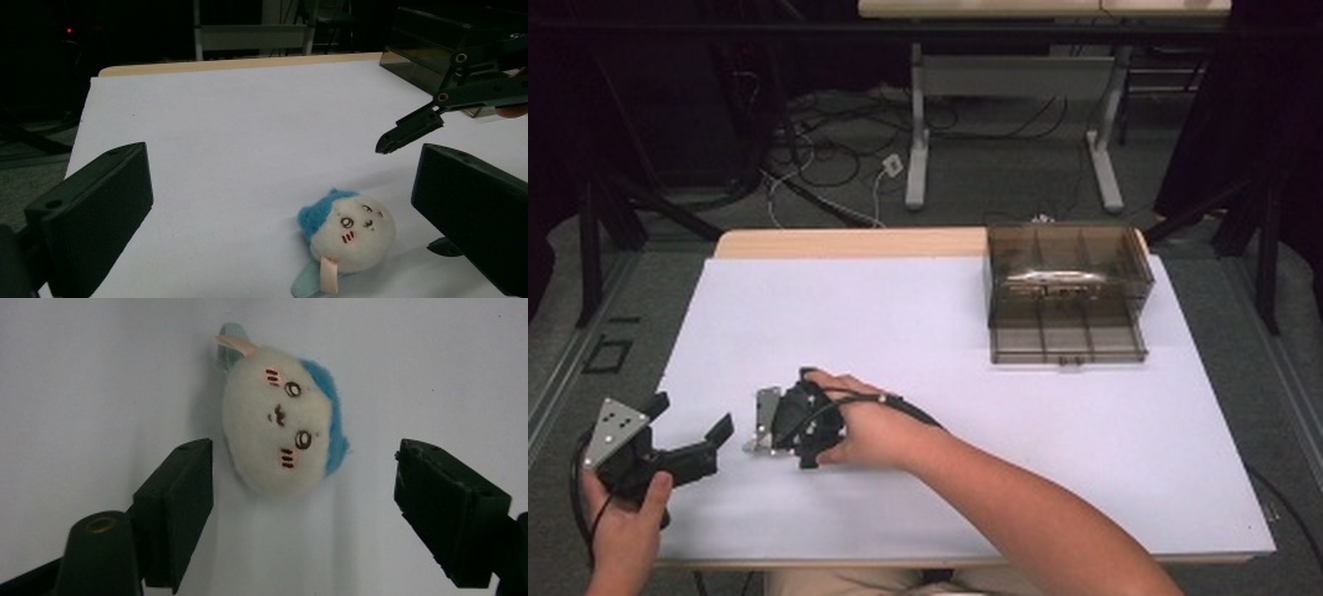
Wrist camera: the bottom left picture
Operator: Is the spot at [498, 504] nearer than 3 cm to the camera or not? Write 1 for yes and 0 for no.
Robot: 0
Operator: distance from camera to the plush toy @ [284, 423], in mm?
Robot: about 120 mm
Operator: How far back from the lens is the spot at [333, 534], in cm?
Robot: about 16.1 cm
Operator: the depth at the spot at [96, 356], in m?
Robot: about 0.129 m
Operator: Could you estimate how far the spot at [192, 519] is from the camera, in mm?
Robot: about 82 mm
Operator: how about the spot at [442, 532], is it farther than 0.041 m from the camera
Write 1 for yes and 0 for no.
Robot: 1
